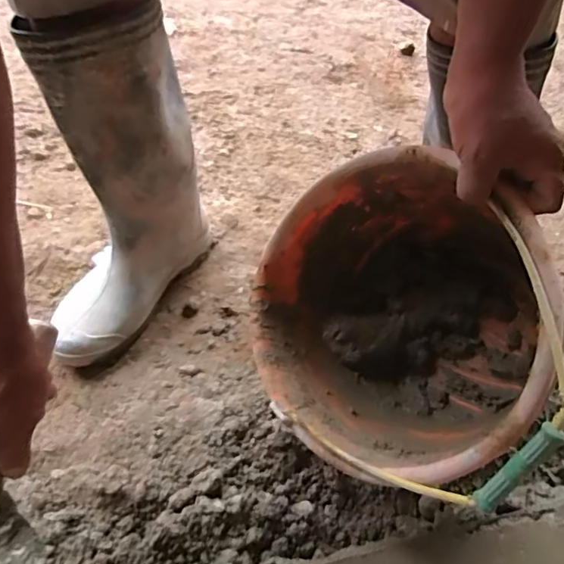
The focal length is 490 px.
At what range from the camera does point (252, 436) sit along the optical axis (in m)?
0.596

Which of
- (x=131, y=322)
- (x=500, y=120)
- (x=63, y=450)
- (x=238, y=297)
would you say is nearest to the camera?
(x=500, y=120)

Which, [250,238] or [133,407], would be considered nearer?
[133,407]

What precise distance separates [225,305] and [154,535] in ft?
0.975

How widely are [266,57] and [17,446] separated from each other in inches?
37.05

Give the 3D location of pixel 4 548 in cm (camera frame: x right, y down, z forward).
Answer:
(-23.3, 22.6, 42.5)

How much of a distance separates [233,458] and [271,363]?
15.0 cm

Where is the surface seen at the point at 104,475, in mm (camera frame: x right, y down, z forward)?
(-192, 212, 543)

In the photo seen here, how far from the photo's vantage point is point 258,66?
41.92 inches

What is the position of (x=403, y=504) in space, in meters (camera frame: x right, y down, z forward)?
(0.150, 0.275, 0.590)

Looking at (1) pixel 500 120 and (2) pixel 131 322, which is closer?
(1) pixel 500 120

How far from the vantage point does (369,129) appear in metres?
0.949

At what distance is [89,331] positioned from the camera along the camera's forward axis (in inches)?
24.03

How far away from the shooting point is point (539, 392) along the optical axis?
334mm

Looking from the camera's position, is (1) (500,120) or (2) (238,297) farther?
(2) (238,297)

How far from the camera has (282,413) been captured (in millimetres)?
465

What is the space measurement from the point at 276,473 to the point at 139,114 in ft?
1.405

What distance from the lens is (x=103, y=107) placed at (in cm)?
49.5

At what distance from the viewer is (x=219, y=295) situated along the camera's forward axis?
70.6cm

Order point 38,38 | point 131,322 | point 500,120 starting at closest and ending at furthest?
point 500,120
point 38,38
point 131,322

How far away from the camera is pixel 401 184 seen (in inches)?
19.17

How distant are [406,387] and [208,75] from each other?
768mm

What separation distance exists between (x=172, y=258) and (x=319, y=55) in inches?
26.52
